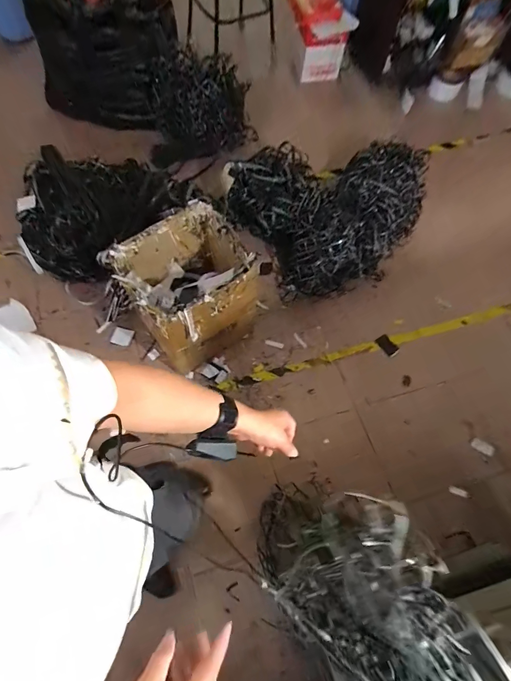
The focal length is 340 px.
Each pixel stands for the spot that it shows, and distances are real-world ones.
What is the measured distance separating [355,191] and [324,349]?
68.6cm

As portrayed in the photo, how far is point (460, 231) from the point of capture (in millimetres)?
2163

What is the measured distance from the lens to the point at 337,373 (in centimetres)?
139.7

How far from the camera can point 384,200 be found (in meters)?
1.519

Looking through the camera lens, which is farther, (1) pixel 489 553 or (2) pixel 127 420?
(1) pixel 489 553

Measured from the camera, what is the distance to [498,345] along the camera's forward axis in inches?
65.04

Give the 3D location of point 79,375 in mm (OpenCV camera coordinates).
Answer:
(-168, 36, 303)

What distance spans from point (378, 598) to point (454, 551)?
89.9 centimetres

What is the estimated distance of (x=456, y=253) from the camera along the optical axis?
218.5 centimetres

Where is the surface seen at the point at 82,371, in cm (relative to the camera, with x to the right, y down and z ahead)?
(-16.7, 3.3, 30.6)

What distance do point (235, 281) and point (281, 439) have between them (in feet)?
2.161

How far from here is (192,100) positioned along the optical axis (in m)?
1.568

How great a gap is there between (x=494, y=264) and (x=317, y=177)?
122.4cm

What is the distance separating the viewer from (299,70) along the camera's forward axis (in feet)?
6.474

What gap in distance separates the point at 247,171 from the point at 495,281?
5.199 ft

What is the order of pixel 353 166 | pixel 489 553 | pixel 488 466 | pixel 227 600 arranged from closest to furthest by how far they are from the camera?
pixel 227 600 < pixel 489 553 < pixel 488 466 < pixel 353 166

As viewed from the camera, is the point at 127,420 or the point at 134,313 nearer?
the point at 127,420

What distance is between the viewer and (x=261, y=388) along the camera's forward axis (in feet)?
4.369

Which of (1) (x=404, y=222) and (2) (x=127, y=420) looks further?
(1) (x=404, y=222)

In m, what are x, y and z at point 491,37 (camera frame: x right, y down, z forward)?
(1.090, -1.380, 1.937)

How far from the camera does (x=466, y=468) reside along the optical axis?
127.3 centimetres

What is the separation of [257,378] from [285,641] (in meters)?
0.921

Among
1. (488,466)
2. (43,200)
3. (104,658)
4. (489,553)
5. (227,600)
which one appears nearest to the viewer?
(104,658)
